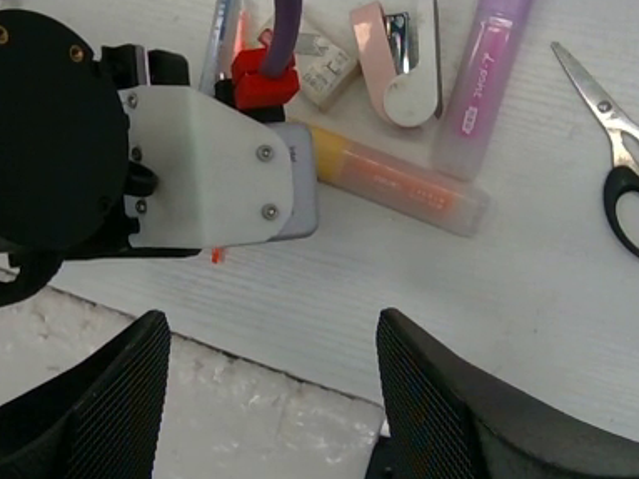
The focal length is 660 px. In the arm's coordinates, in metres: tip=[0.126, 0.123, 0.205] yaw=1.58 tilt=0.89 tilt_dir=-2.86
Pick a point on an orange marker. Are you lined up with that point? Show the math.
Orange marker: at (399, 181)
Spot straight below the gripper: (399, 256)
Gap right in the picture ≈ 0.002 m
Gap up in the picture ≈ 0.037 m
Picture right, in the arm's axes = (cos(yaw), sin(yaw)) = (cos(1.58), sin(1.58)) = (-0.009, 1.000)
Picture up, in the arm's axes = (-sin(yaw), cos(yaw)) = (-1.000, -0.009)
Move = gap right · picture right + gap up · picture up = 0.002 · (-0.009, 1.000) + 0.037 · (-1.000, -0.009) = (-0.037, 0.002) m
Goal = tip + move = (0.126, 0.123) + (-0.037, 0.002) = (0.089, 0.125) m
Distance to move = √((-0.037)² + 0.002²) = 0.037 m
Lined up (within 0.02 m)? 0.037 ≥ 0.02, so no
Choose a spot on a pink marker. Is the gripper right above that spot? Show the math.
Pink marker: at (493, 55)
Spot straight below the gripper: (399, 256)
Gap right in the picture ≈ 0.046 m
Gap up in the picture ≈ 0.096 m
Picture right, in the arm's axes = (cos(yaw), sin(yaw)) = (cos(1.58), sin(1.58)) = (-0.009, 1.000)
Picture up, in the arm's axes = (-sin(yaw), cos(yaw)) = (-1.000, -0.009)
Move = gap right · picture right + gap up · picture up = 0.046 · (-0.009, 1.000) + 0.096 · (-1.000, -0.009) = (-0.096, 0.045) m
Goal = tip + move = (0.126, 0.123) + (-0.096, 0.045) = (0.030, 0.168) m
Distance to move = √((-0.096)² + 0.045²) = 0.106 m
Lined up (within 0.02 m)? 0.106 ≥ 0.02, so no
